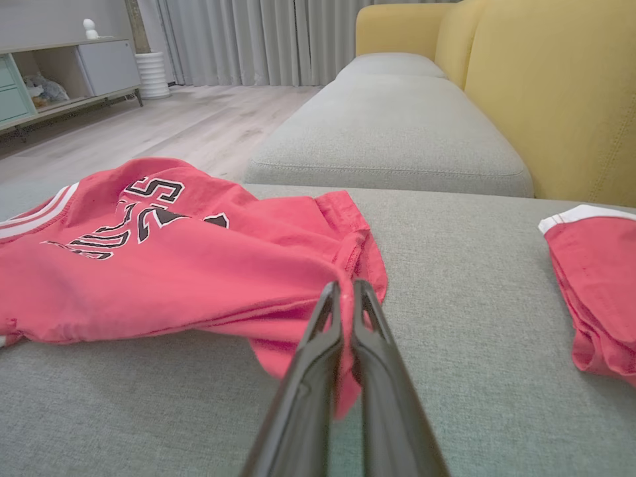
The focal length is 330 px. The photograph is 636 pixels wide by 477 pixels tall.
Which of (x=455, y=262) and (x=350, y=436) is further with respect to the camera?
(x=455, y=262)

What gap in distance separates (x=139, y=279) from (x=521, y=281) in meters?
0.264

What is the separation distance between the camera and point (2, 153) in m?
1.970

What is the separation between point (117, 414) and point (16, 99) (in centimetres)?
246.4

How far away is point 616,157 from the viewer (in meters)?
0.448

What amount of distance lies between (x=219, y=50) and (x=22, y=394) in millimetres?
4018

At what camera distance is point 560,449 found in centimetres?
13.9

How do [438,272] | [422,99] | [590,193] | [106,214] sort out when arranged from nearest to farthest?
[438,272]
[106,214]
[590,193]
[422,99]

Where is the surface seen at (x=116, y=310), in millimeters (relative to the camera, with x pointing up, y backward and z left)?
(-40, -184, 110)

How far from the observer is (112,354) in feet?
0.674

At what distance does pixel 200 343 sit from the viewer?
20.7 centimetres

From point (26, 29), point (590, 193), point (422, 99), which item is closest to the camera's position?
point (590, 193)

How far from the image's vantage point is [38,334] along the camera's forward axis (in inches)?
8.34

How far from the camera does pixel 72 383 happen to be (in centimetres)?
19.1

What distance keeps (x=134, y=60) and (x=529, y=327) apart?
10.868 ft

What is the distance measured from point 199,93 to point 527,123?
3.319 metres

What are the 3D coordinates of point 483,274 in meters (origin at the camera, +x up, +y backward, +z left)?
(-0.028, -0.244, -0.130)

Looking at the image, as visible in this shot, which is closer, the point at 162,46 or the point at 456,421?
the point at 456,421

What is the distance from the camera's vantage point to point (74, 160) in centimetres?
178.5

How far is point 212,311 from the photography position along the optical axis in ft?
0.521

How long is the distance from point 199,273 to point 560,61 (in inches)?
29.03

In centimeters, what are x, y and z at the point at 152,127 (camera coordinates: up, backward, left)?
(72.4, -228.0, 108.4)

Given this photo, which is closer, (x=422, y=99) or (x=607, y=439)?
(x=607, y=439)
